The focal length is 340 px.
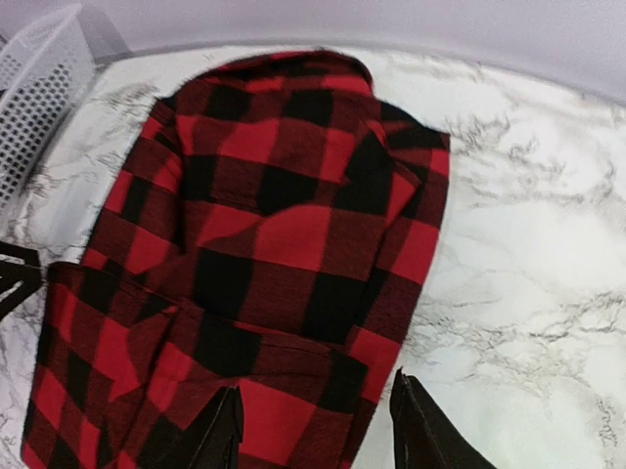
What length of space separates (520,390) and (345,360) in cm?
11.6

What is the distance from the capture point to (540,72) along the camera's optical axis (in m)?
0.24

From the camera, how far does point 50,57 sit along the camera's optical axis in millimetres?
293

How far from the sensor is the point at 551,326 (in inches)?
6.67

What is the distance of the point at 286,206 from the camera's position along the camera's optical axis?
232 millimetres

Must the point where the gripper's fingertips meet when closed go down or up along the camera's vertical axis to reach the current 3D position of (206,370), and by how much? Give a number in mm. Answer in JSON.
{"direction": "down", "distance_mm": 24}

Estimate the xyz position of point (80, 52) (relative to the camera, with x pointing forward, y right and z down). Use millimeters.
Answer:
(342, -305, -245)

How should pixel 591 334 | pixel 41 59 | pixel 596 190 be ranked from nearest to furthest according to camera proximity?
pixel 591 334 → pixel 596 190 → pixel 41 59

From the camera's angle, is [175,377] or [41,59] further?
[41,59]

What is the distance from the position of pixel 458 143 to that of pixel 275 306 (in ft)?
0.58

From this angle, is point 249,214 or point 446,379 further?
point 249,214

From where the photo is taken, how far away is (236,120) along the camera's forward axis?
0.27 metres

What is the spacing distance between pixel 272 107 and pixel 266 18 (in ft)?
0.47

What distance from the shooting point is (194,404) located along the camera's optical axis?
0.538 feet

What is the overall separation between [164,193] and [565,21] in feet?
1.20

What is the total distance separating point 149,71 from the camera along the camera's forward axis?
35.2 cm

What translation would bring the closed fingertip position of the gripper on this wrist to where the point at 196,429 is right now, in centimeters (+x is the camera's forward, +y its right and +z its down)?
(-2.5, -2.7, -0.4)

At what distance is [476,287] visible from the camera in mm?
191

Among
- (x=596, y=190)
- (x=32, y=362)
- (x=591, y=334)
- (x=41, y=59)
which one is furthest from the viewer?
(x=41, y=59)

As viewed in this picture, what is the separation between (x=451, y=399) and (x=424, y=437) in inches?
4.95

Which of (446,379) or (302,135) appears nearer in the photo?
(446,379)

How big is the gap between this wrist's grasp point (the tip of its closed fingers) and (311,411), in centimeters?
6.5

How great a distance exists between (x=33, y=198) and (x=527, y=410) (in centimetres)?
52.5

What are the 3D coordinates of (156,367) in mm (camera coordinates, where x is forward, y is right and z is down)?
(181, -91, 83)

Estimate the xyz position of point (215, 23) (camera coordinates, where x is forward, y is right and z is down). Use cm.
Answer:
(33.3, -10.4, -24.3)

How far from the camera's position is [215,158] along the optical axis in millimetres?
244

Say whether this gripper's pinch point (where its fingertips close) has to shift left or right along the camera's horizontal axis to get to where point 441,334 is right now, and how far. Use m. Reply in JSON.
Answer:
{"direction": "right", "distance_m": 0.081}
